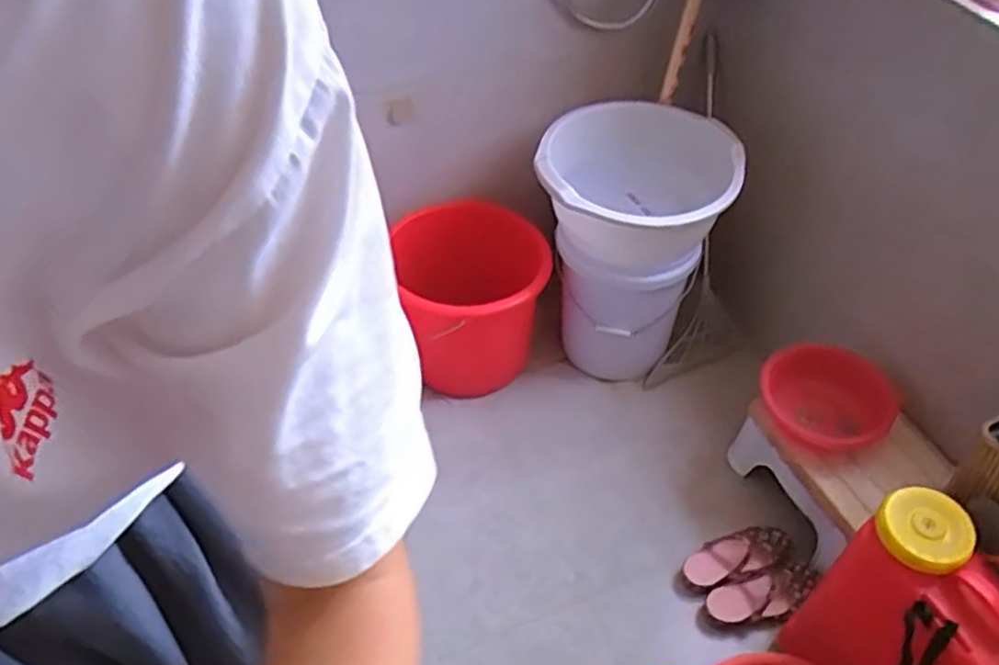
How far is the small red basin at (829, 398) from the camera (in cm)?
139.2
